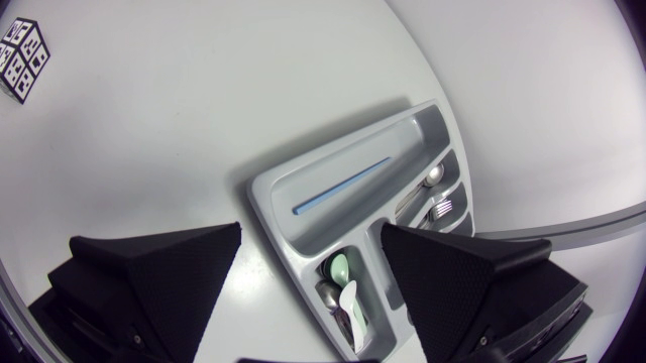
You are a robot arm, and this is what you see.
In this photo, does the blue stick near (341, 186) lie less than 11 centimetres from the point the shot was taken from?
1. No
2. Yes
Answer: 1. No
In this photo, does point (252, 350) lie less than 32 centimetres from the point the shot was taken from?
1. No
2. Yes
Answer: 2. Yes
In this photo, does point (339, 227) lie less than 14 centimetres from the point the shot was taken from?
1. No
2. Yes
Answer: 1. No
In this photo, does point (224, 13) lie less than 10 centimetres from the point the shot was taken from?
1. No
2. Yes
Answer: 1. No
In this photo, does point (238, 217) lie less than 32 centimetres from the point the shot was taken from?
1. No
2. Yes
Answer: 2. Yes
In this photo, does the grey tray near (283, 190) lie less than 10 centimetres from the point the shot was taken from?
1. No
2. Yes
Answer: 1. No
